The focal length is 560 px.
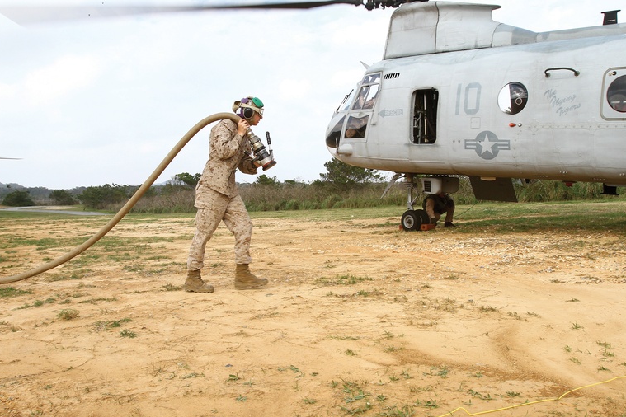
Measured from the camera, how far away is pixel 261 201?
27.0 metres

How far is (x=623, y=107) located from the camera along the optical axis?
26.7 ft

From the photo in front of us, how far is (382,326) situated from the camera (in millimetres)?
4206

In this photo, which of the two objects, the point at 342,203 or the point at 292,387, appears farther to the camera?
the point at 342,203

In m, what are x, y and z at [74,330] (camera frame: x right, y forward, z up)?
(-1.86, 4.43, -0.96)

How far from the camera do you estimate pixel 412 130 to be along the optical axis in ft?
33.8

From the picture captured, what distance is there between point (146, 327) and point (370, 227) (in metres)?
8.53

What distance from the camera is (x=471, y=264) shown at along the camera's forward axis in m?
6.86

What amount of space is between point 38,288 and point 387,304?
3.98m

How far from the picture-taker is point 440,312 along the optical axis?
4.53 metres

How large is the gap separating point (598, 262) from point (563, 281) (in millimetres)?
1161

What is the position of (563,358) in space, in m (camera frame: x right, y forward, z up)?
(1.56, 3.41, -0.93)

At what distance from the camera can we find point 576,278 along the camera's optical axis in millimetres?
5809

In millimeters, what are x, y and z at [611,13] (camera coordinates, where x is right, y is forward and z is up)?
(5012, 9189, 3274)

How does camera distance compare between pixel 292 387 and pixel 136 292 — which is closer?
pixel 292 387

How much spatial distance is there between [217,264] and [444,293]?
361cm

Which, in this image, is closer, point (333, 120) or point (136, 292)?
point (136, 292)

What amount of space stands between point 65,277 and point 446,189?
6.98 m

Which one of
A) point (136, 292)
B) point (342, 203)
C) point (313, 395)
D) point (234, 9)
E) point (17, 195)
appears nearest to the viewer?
point (313, 395)

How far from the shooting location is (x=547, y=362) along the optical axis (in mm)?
3361

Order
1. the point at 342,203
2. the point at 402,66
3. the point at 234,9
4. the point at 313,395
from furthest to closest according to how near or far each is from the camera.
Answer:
the point at 342,203
the point at 402,66
the point at 234,9
the point at 313,395

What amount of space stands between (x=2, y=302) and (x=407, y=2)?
8651mm

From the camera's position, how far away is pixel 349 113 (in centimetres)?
1118
